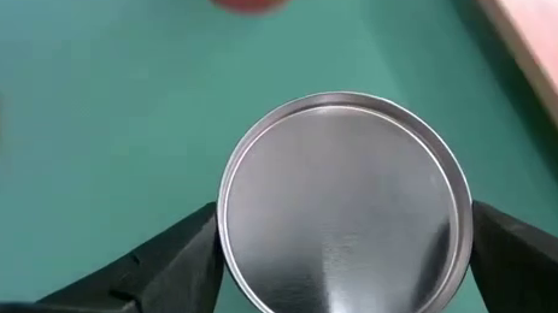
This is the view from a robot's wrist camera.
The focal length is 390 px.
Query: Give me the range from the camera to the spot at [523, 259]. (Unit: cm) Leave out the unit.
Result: 7.6
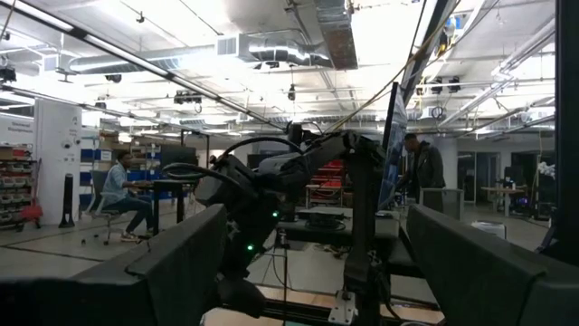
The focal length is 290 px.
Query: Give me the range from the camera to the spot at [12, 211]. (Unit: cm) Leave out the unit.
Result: 448.7
